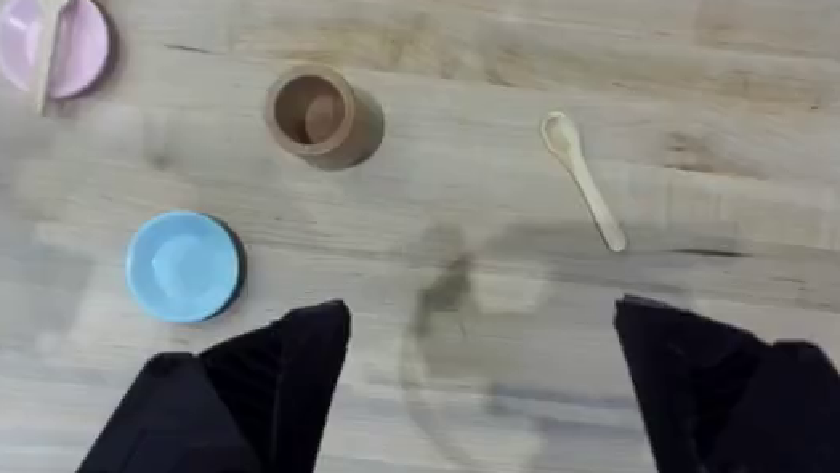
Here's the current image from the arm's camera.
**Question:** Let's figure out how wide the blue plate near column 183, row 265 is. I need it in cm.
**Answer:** roughly 8.3 cm

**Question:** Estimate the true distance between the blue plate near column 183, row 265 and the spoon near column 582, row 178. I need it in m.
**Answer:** Looks like 0.293 m.

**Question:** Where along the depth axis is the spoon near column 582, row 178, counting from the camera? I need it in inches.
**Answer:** I'd estimate 16.7 in.

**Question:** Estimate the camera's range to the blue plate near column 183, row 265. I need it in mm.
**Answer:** Close to 418 mm.

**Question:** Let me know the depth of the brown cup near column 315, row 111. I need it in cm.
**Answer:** About 40.9 cm from the camera.

